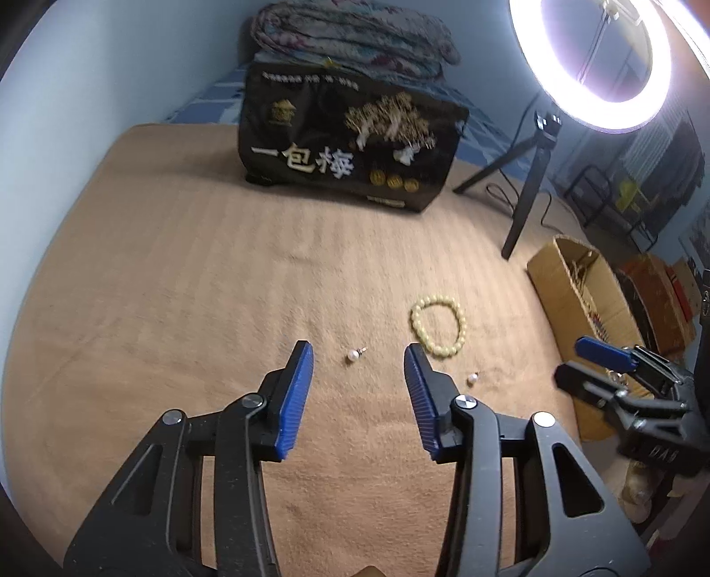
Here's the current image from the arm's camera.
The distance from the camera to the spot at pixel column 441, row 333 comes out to twenty-four centimetres.
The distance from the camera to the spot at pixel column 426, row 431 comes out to eight centimetres.
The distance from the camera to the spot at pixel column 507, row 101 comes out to one hundred twenty-five centimetres.
